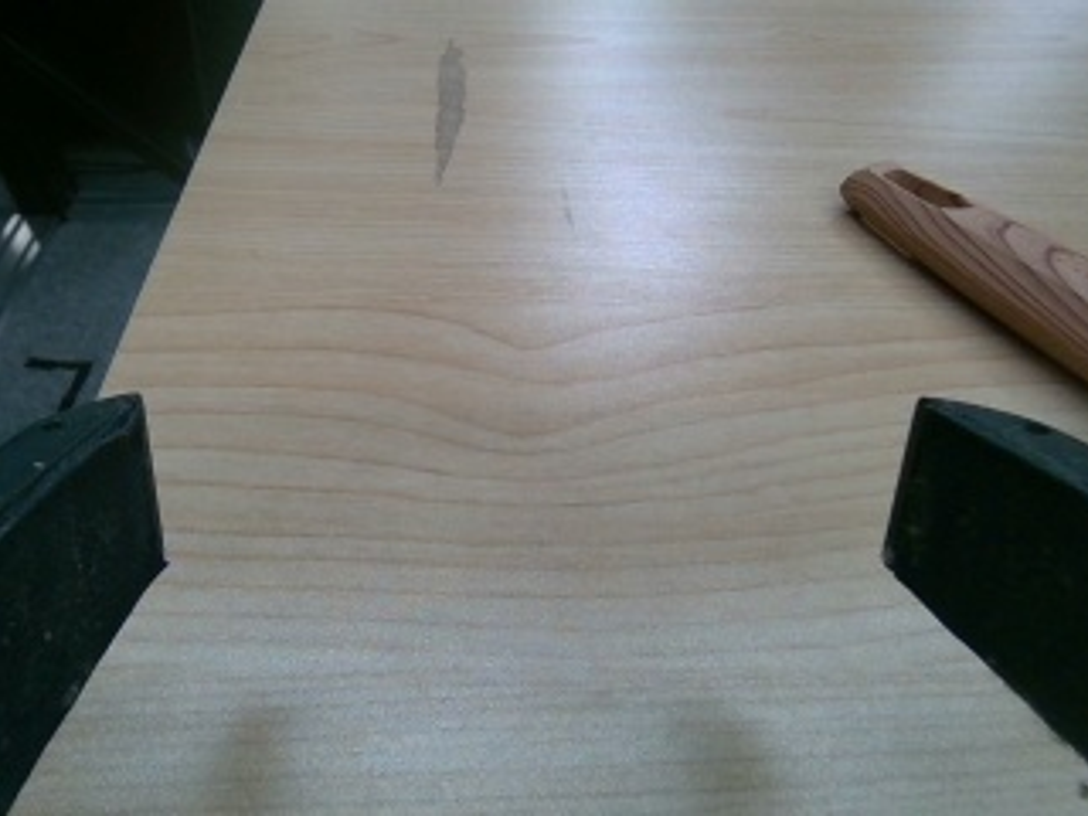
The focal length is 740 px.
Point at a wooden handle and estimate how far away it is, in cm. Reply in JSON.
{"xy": [1062, 300], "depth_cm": 15.5}
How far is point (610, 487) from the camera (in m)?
0.141
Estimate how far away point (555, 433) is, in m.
0.150
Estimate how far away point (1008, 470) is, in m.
0.074
